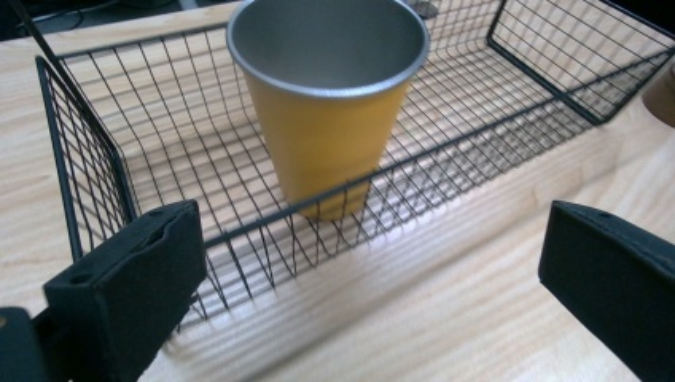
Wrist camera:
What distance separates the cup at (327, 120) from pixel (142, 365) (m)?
Roughly 0.100 m in a straight line.
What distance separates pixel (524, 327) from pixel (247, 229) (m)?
Roughly 0.166 m in a straight line.
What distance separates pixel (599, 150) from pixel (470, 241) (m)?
Roughly 0.153 m in a straight line.
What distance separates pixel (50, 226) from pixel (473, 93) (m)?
Roughly 0.332 m in a straight line.
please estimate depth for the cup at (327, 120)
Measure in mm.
Approximately 136 mm.
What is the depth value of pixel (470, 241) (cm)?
Its depth is about 22.1 cm.
